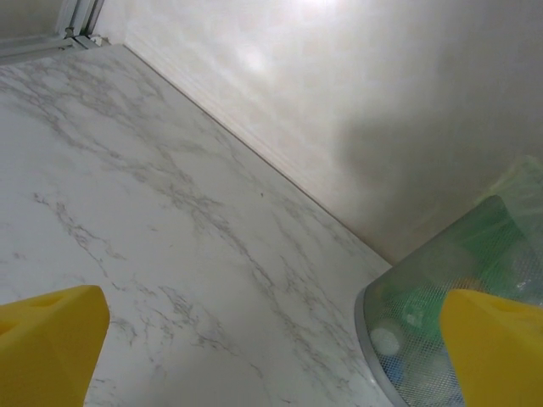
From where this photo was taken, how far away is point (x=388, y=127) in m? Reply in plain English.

In this image, the depth of point (x=388, y=127) is roughly 0.522 m.

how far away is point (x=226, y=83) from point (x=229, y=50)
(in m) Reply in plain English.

Measured in 3D, the distance from point (x=229, y=50) to point (x=226, y=83) is 0.052 m.

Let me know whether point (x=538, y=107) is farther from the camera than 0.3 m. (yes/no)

Yes.

